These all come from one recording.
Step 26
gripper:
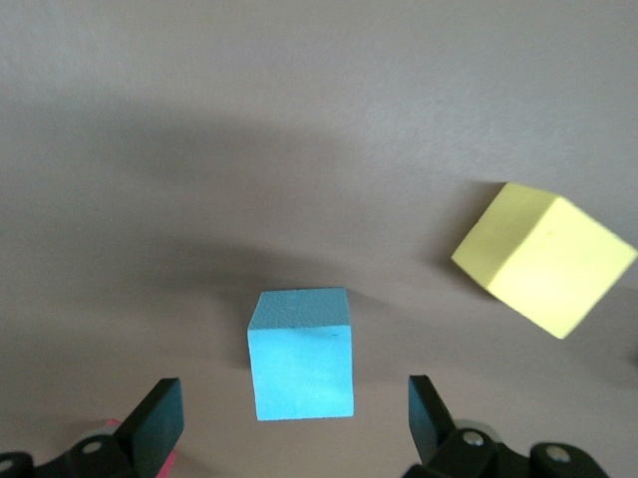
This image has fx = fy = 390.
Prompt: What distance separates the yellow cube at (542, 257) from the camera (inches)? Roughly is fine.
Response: 8 in.

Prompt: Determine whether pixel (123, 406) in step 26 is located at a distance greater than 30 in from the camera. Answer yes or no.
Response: No.

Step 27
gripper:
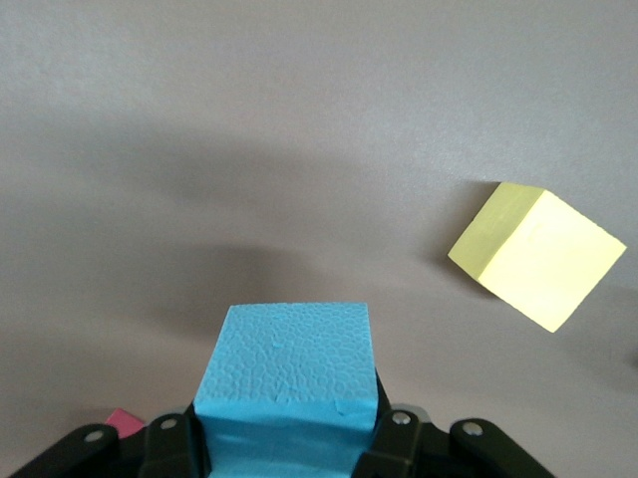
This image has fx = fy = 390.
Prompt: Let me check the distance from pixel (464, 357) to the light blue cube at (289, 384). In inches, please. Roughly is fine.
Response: 8 in.

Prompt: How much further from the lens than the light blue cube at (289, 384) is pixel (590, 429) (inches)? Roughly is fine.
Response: 7 in.

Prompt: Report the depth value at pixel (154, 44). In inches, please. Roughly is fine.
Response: 10 in.

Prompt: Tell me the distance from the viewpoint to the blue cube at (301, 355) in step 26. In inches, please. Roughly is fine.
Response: 9 in.

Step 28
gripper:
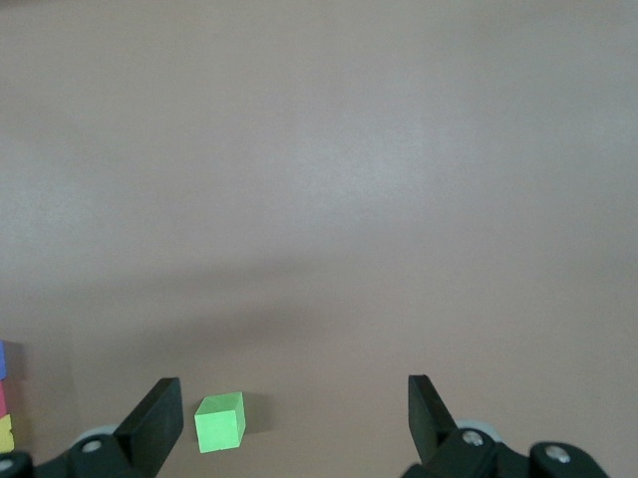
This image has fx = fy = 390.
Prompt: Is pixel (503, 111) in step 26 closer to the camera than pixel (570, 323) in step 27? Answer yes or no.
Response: Yes.

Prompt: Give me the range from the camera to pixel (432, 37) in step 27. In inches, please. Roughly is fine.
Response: 10 in.

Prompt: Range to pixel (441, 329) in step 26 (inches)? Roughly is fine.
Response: 11 in.

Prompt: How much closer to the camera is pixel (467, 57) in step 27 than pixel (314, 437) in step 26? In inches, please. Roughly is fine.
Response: 2 in.

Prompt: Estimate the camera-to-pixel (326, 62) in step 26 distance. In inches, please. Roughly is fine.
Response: 9 in.

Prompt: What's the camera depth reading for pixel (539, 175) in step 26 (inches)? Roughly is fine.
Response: 10 in.

